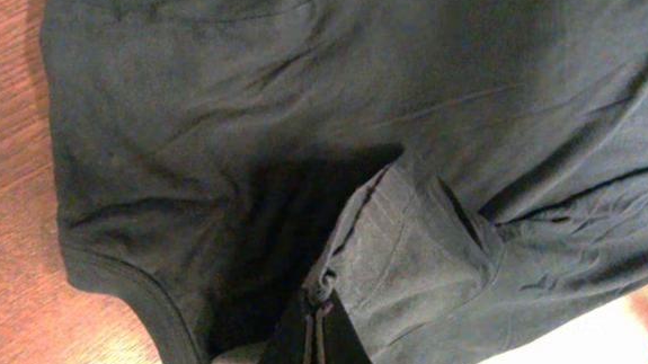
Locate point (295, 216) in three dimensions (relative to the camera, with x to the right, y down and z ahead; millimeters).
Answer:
(-19, 23, 248)

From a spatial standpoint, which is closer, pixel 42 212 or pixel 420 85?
pixel 42 212

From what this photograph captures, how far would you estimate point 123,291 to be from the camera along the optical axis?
226 millimetres

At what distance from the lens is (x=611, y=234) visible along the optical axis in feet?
1.06

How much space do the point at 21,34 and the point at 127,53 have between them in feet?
0.17

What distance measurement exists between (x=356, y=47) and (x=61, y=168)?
0.634ft

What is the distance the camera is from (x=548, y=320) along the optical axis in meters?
0.33

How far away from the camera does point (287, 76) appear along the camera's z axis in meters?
0.23

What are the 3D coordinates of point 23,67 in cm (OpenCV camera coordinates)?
(-16.3, -6.2, 19.4)

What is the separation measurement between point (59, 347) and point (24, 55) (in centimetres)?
17.2

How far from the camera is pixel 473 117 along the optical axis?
27.2 cm

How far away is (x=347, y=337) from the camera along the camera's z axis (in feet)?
0.22

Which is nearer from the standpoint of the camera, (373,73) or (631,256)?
(373,73)

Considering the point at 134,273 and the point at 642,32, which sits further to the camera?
the point at 642,32

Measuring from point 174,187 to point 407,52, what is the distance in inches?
7.01

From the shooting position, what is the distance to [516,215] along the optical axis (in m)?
0.29

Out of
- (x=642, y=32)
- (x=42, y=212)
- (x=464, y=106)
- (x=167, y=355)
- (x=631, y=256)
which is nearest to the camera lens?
(x=42, y=212)

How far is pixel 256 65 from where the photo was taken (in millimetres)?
226

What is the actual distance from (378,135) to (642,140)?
252 millimetres

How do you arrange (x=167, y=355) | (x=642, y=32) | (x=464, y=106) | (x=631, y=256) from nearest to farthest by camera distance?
(x=167, y=355), (x=464, y=106), (x=642, y=32), (x=631, y=256)

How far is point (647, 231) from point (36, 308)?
48.5 cm

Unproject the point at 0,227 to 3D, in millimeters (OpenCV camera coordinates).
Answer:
(-183, 25, 203)

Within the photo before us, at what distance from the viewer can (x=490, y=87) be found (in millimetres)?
272
